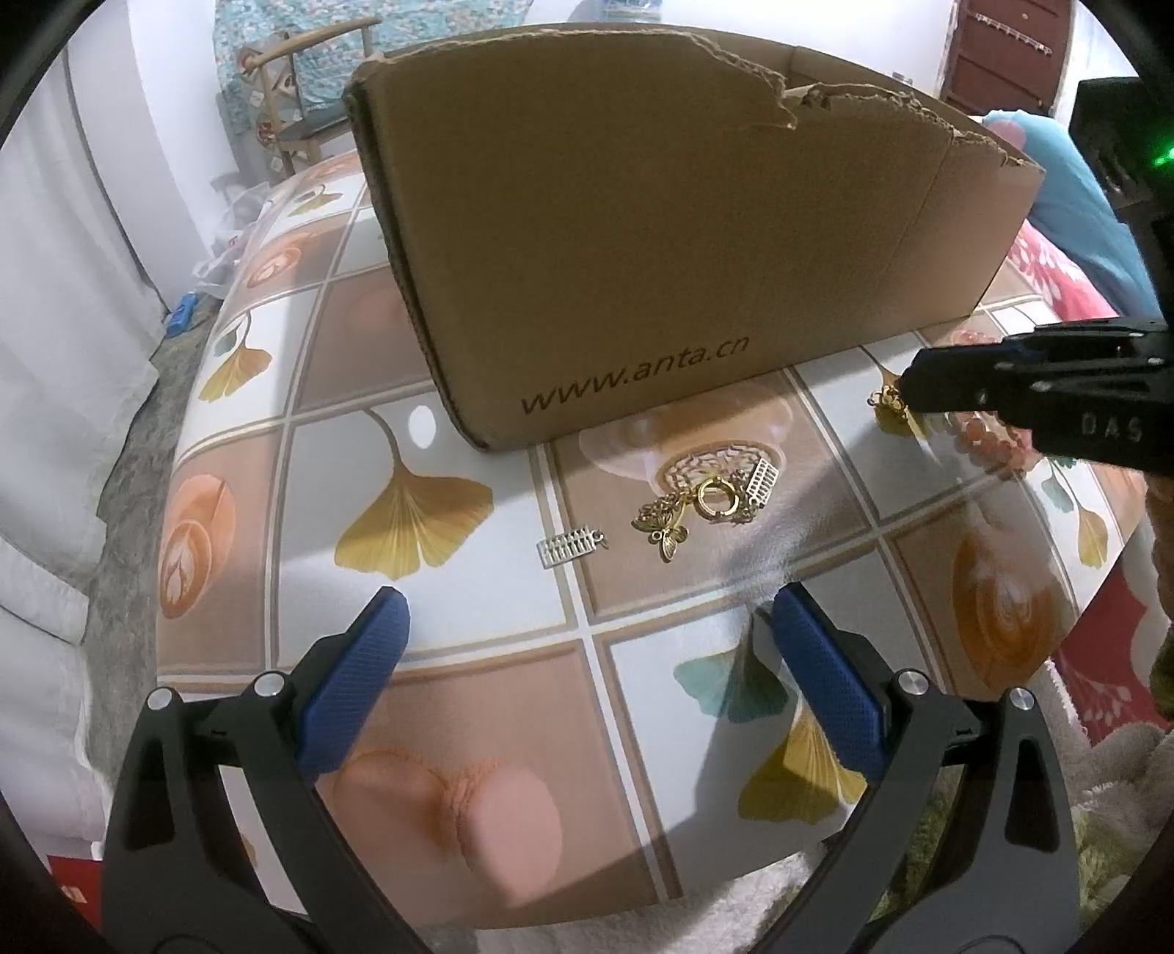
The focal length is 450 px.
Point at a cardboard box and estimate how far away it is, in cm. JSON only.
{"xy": [621, 220], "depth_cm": 8.2}
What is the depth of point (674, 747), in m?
0.095
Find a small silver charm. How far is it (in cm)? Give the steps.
Location: (580, 541)
Opposite edges: (540, 556), (603, 533)
Apparent size = √((603 − 540)² + (556 − 533)²) = 67 px
Real size ≈ 1.9 cm
Distance = focal length × real size ÷ apparent size = 450 × 1.9 ÷ 67 = 12.8 cm
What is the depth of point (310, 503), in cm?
13.0
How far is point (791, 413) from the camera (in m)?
0.149
